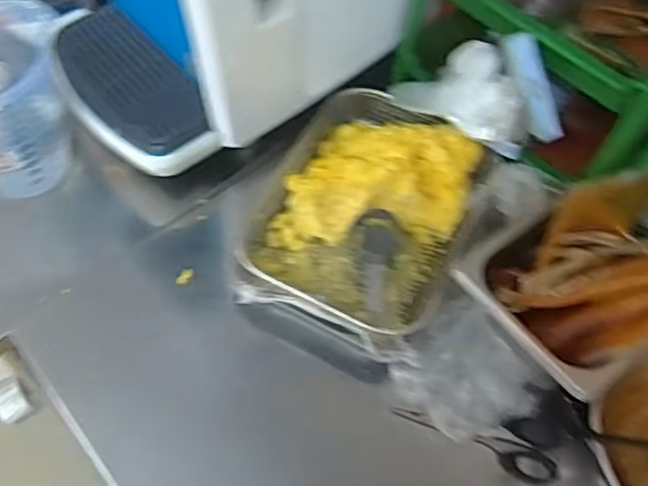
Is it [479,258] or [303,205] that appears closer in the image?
[479,258]

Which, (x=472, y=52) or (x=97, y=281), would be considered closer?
(x=472, y=52)

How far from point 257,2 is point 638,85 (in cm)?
35.1

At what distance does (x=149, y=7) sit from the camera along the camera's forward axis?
784mm

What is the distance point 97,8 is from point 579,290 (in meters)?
0.653

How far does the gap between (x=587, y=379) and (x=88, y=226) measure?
619 mm

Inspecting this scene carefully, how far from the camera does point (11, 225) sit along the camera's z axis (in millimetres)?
800

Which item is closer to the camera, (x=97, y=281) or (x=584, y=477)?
(x=584, y=477)

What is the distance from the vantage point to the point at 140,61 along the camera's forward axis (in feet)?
2.440

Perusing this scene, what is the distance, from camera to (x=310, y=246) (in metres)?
0.702

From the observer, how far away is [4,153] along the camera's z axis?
2.296 feet

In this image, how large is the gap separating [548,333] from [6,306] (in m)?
0.669

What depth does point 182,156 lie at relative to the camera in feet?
2.318

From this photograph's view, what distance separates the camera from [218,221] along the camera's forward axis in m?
0.846

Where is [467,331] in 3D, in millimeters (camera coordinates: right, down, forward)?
(136, 85, 624)

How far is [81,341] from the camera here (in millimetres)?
888

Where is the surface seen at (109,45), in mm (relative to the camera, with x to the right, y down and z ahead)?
(-263, -241, 761)

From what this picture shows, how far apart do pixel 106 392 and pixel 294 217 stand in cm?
43.6

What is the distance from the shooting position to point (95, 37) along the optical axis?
766 mm

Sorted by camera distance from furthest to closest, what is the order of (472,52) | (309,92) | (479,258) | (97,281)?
(97,281)
(309,92)
(472,52)
(479,258)

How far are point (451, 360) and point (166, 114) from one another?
40.3 cm

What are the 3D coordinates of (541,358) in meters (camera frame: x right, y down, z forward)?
(0.191, 0.102, 0.581)

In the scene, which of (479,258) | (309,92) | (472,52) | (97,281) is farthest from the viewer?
(97,281)
